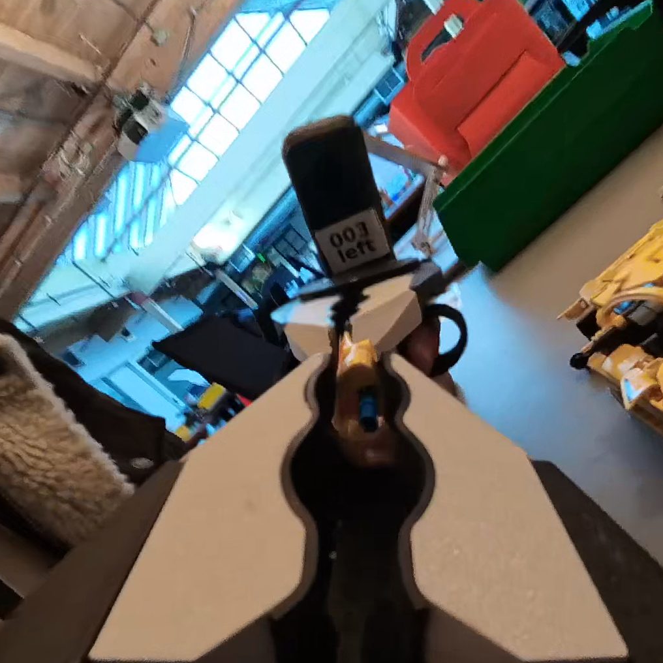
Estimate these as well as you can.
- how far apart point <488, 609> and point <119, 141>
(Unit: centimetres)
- 538.7cm
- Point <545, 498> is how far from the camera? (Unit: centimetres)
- 8.1cm
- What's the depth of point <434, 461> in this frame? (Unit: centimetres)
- 9.2cm
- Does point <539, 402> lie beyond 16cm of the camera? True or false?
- true
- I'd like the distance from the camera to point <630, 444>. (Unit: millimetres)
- 231mm
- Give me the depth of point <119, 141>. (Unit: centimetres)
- 490.0cm
